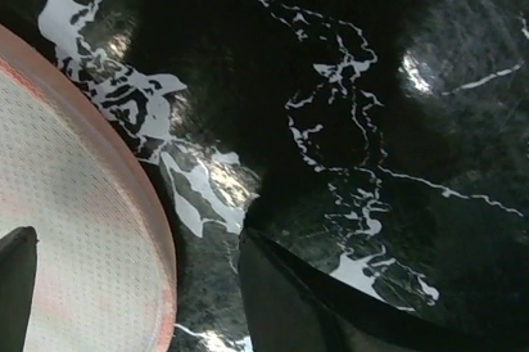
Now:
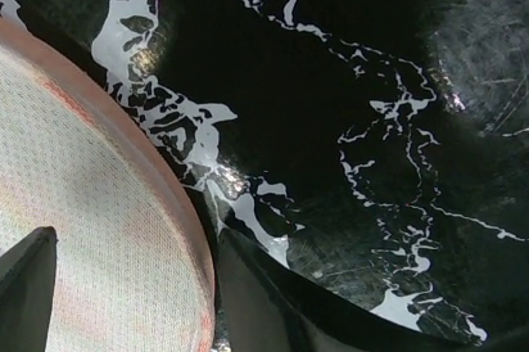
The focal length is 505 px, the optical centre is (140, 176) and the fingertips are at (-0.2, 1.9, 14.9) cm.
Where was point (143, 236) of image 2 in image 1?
[101, 213]
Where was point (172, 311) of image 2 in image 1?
[135, 287]
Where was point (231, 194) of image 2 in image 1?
[186, 166]
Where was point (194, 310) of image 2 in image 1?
[156, 284]
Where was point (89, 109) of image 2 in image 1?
[39, 85]
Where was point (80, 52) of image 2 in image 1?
[27, 27]
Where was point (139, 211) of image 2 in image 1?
[95, 187]
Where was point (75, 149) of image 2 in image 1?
[28, 127]
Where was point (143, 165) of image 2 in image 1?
[95, 139]
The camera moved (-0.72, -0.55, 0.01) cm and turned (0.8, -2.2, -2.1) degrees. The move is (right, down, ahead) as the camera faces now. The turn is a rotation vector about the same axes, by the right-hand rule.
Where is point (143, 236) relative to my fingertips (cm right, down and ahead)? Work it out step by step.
Same point in image 1: (101, 213)
Lens distortion: small
Corrected for the turn = (101, 213) rotated by (-0.8, 2.2, 2.1) degrees = (119, 219)
Disparity in x = 119 - 143 = -24 px
Pixels from centre = 119 - 140 = -21 px
Depth = (focal length * move right - pixels from centre * move ahead) / disparity = (505 * (-0.72) - (-21) * 0.01) / (-24) = (-363.6 - (-0.21)) / (-24) = -363.39 / (-24) = 15.1 cm
Right of the camera = (x - centre x) * depth / focal length = (143 - 140) * 15.1 / 505 = 0.1 cm
Down from the camera = (y - centre y) * depth / focal length = (236 - 176) * 15.1 / 505 = 1.8 cm
Offset = (right, down, depth) - fingertips = (0.1, 1.8, 15.1) - (-0.2, 1.9, 14.9) = (0.3, -0.1, 0.2) cm
If I closed now, would that point be between the fingertips? yes
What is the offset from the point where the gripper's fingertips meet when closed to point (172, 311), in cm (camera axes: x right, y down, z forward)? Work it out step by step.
Same point in image 1: (135, 287)
Lens distortion: small
Corrected for the turn = (135, 287) rotated by (-0.8, 2.2, 2.1) degrees = (150, 295)
Disparity in x = 150 - 172 = -22 px
Pixels from centre = 150 - 140 = 10 px
Depth = (focal length * move right - pixels from centre * move ahead) / disparity = (505 * (-0.72) - 10 * 0.01) / (-22) = (-363.6 - 0.1) / (-22) = -363.7 / (-22) = 16.5 cm
Right of the camera = (x - centre x) * depth / focal length = (172 - 140) * 16.5 / 505 = 1.0 cm
Down from the camera = (y - centre y) * depth / focal length = (311 - 176) * 16.5 / 505 = 4.4 cm
Offset = (right, down, depth) - fingertips = (1.0, 4.4, 16.5) - (-0.2, 1.9, 14.9) = (1.2, 2.5, 1.6) cm
If I closed now, would that point be between the fingertips? no
